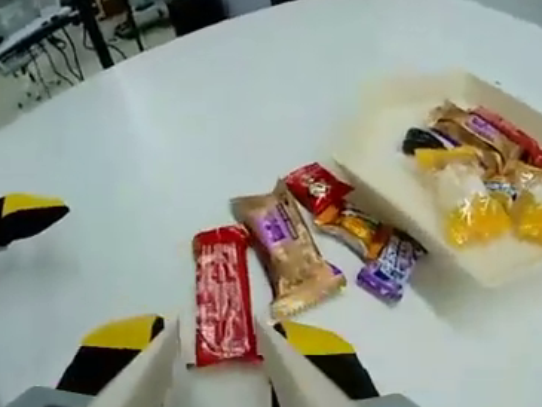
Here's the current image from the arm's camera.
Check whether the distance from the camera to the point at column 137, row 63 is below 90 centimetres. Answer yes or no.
yes
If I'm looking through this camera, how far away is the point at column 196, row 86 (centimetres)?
The depth is 35.3 centimetres.
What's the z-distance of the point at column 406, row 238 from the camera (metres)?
It's roughly 0.171 metres from the lens.
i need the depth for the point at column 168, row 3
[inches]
It's about 83.9 inches away.
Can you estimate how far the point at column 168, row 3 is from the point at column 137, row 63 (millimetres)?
Close to 2274 millimetres.
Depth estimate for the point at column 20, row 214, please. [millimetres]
Close to 149 millimetres.
